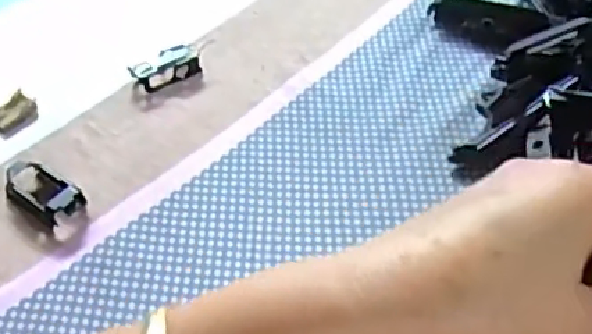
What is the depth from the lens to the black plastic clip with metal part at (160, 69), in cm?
45.4
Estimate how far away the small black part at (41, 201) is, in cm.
39.2
